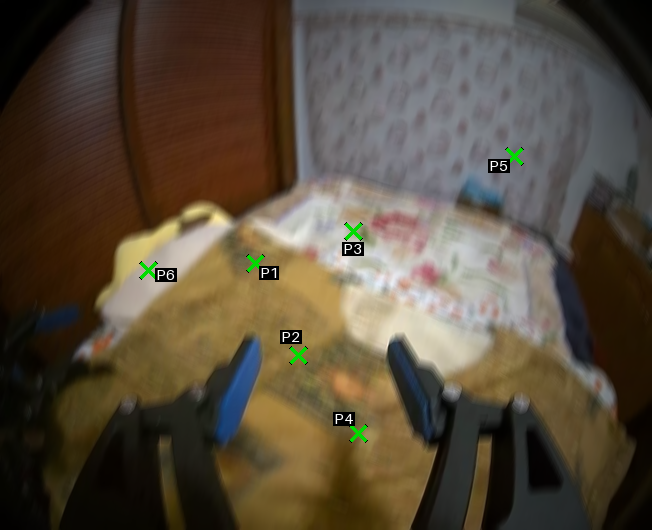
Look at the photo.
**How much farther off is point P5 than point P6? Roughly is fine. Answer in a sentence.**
The extra depth of point P5 over point P6 is 933 millimeters.

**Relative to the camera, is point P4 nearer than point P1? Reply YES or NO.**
YES.

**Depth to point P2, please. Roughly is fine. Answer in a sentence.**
The camera depth at point P2 is 211 millimeters.

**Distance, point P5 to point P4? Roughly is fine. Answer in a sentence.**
Point P4 lies at a distance from point P5 of about 1881 millimeters.

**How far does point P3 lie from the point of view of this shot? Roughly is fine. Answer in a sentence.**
From the viewpoint of this photo, point P3 is 864 millimeters away.

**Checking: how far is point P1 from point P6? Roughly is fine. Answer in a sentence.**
From point P1 to point P6 it is 148 millimeters.

